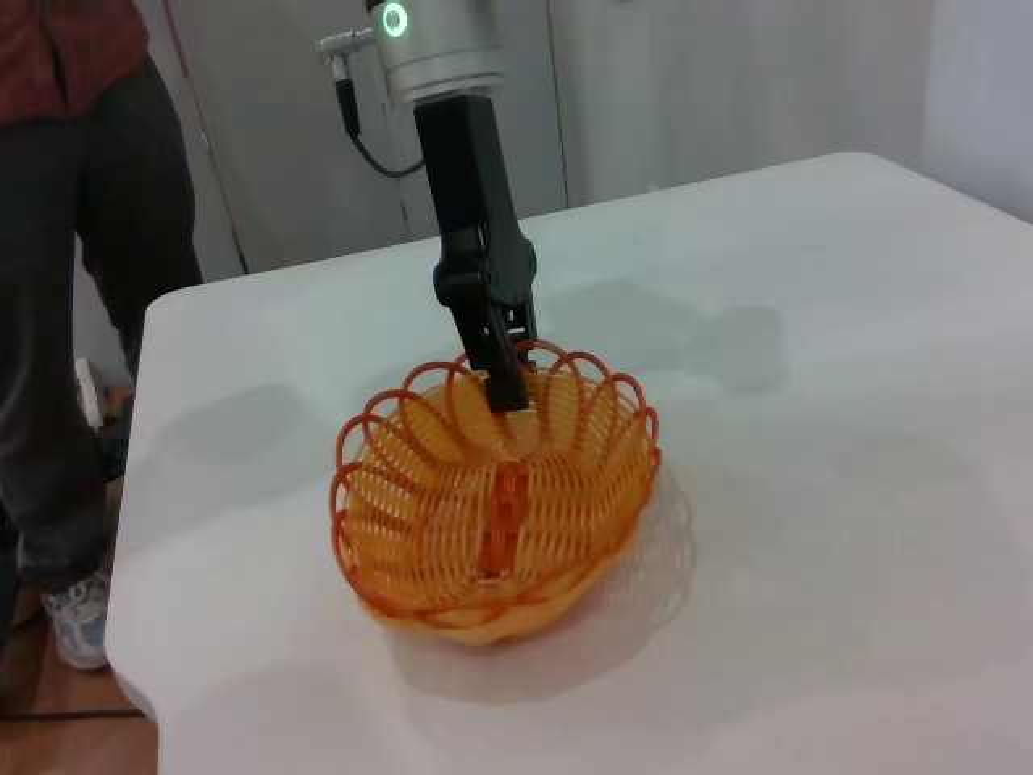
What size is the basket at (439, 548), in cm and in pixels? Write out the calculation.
Actual size ≈ 14.1 cm
Edge pixels: (332, 531), (659, 459)
Apparent size = √((659 - 332)² + (531 - 459)²) = 335 px
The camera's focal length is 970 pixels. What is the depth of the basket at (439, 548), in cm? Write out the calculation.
Distance from the camera = focal length · actual size / apparent size = 970 · 14.1 / 335 = 40.8 cm
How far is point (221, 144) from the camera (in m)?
1.894
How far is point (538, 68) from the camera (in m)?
2.000
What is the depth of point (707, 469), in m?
0.486
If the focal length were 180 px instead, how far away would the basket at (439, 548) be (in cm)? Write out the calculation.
Distance from the camera = focal length · actual size / apparent size = 180 · 14.1 / 335 = 7.6 cm
